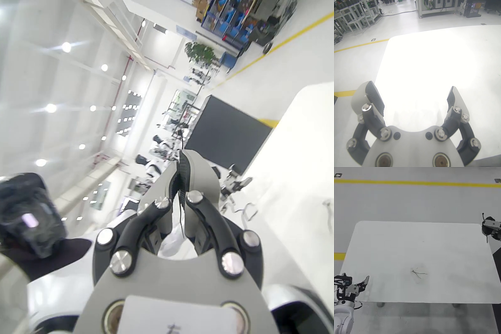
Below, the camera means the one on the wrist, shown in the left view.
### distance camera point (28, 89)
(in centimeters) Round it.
Estimated at 336 centimeters.

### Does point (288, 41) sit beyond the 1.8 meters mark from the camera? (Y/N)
Y.

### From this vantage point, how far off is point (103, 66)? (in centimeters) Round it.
It's 526 centimeters away.

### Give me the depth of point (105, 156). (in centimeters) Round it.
Roughly 718 centimeters.

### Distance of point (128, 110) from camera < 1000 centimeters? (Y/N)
Y.

